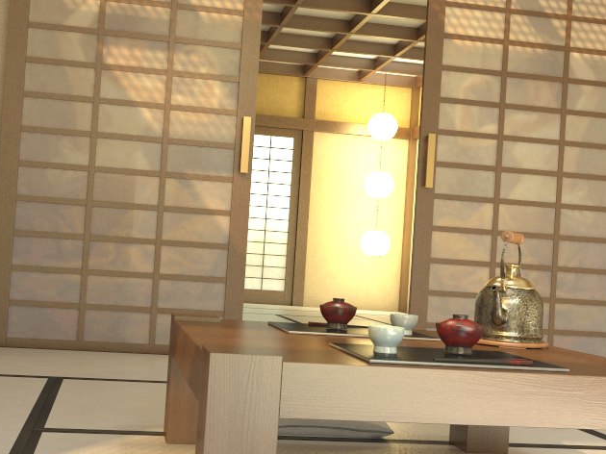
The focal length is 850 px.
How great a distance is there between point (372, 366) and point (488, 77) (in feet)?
12.0

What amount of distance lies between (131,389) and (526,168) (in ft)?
9.06

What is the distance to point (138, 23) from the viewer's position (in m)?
4.49

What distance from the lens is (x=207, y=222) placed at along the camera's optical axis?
4541 mm

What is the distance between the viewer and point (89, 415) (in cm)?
263

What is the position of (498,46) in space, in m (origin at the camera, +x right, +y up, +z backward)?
(1.10, 1.02, -4.94)

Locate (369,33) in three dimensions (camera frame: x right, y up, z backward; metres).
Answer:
(0.68, 1.98, -8.81)

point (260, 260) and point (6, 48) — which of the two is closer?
point (6, 48)

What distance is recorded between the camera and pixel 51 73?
14.4 ft

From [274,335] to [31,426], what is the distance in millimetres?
848

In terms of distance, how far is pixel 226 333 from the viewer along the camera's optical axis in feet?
6.60

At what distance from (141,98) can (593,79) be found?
2591 millimetres

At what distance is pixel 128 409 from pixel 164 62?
2.29 meters

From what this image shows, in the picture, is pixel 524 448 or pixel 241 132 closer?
pixel 524 448

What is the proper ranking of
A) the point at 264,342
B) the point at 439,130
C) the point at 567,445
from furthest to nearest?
1. the point at 439,130
2. the point at 567,445
3. the point at 264,342

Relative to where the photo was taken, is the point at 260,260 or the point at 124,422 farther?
the point at 260,260

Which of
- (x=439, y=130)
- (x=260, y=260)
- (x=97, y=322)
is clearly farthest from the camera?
(x=260, y=260)

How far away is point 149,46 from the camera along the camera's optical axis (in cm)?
450

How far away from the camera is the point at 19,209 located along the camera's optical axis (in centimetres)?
433

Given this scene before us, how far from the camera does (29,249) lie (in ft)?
14.2

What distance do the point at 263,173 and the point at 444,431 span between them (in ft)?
26.6

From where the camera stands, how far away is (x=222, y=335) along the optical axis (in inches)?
76.9

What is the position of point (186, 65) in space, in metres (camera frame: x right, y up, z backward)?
(-0.62, 0.86, -4.55)
